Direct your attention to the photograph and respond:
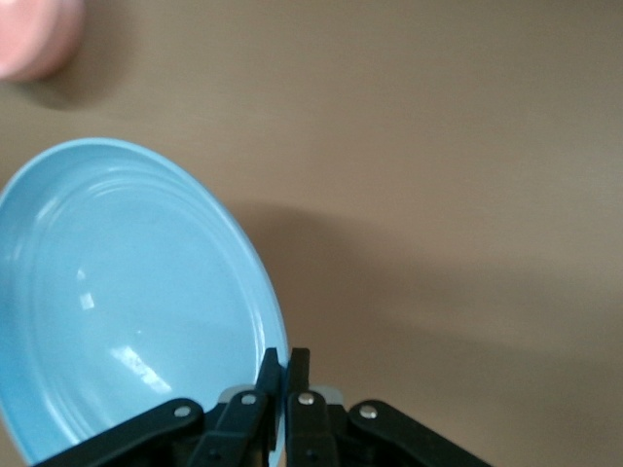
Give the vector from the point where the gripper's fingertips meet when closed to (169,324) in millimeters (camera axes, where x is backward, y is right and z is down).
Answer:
(-5, -54, -19)

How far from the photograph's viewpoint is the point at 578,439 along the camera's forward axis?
0.306m

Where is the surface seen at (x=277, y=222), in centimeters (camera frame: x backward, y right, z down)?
(-31.9, -3.0, -1.1)

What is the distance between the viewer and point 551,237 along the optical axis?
0.291m

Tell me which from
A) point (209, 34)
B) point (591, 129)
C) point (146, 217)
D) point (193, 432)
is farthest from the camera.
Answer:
point (209, 34)

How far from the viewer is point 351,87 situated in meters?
0.300

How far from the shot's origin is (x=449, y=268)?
0.304 meters

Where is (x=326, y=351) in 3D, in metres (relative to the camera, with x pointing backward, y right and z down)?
(-0.326, 0.011, 0.101)

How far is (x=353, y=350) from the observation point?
32.2cm

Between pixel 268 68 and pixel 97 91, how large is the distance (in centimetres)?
15.6

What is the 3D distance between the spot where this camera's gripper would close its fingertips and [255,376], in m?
0.016

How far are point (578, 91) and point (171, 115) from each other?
0.323 metres

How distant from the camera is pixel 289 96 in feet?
1.008

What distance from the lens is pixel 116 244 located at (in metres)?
0.170

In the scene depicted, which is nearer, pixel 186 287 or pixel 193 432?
pixel 193 432

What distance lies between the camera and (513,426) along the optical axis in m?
0.312

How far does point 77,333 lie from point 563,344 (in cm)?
33.8

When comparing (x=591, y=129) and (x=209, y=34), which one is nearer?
(x=591, y=129)

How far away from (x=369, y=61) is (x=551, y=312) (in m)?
0.246

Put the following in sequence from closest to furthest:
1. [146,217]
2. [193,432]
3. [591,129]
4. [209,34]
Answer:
[193,432]
[146,217]
[591,129]
[209,34]

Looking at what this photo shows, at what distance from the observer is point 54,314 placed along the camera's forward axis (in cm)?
18.0

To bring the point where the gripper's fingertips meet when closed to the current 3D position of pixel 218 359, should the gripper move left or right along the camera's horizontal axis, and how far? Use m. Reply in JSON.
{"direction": "left", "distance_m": 0.032}

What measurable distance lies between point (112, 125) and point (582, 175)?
1.280ft

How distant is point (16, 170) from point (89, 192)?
263 mm

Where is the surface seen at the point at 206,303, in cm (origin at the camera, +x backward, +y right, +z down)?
(-16.4, -4.7, 3.0)

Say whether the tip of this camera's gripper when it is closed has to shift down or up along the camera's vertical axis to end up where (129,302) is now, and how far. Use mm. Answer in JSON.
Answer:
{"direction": "up", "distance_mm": 29}

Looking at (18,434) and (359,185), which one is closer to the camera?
(18,434)
